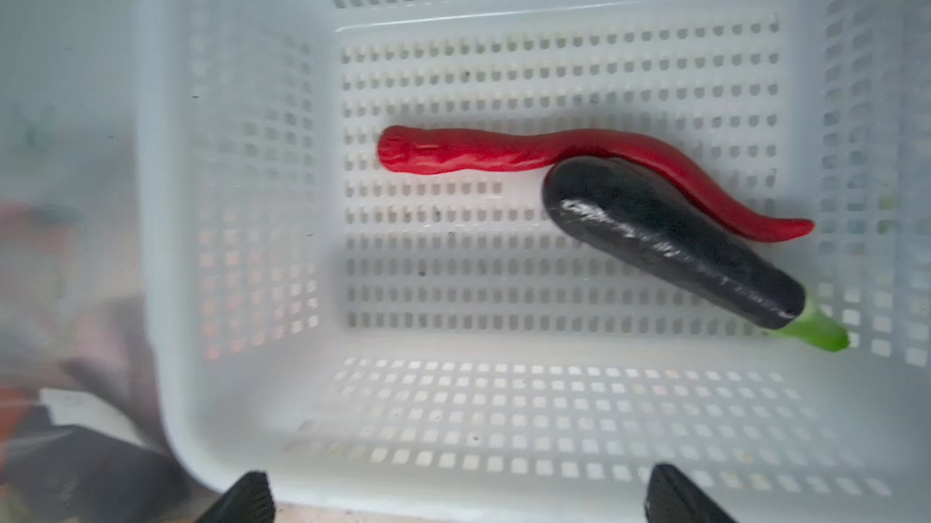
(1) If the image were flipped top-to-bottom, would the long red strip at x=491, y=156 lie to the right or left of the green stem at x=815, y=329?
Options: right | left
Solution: left
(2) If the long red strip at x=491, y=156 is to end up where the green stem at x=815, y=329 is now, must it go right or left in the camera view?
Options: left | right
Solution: right
